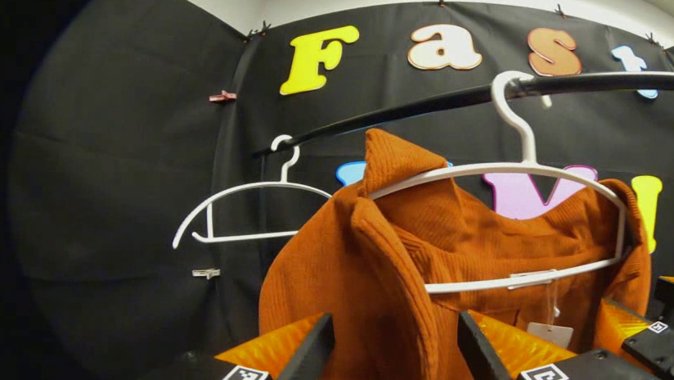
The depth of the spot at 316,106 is eighty-five centimetres.
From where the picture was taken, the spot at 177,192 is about eighty centimetres away.
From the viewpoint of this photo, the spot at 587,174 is forty-seven centimetres away.
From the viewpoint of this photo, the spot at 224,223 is ninety-two centimetres away.
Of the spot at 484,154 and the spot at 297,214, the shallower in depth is the spot at 484,154.
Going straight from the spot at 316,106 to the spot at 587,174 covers eighty-eight centimetres.
